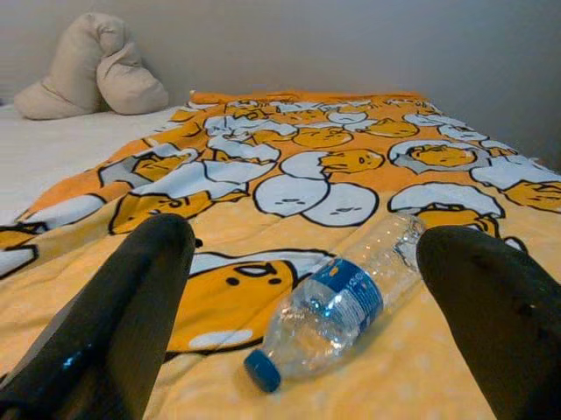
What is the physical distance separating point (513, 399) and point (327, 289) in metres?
0.208

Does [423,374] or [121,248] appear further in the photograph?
[423,374]

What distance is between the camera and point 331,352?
0.262m

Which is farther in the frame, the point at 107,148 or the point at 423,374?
the point at 107,148

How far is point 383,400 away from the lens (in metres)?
0.238

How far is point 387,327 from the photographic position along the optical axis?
0.291m

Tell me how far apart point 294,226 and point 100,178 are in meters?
0.368

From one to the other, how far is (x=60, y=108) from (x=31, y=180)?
0.617 metres

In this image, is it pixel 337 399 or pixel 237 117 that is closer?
pixel 337 399

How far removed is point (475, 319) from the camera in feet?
0.261

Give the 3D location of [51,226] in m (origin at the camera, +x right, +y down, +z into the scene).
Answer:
(-0.289, 0.023, 0.449)

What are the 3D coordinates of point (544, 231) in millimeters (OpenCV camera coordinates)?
(300, 27, 405)

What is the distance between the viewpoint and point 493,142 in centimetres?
74.0

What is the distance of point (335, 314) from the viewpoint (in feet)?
0.874

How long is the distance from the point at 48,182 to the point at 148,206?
277 millimetres

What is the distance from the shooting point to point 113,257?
7.4 cm

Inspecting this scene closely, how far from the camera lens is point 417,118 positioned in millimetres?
921

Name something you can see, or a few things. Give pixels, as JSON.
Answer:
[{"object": "clear plastic water bottle", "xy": [337, 307]}]
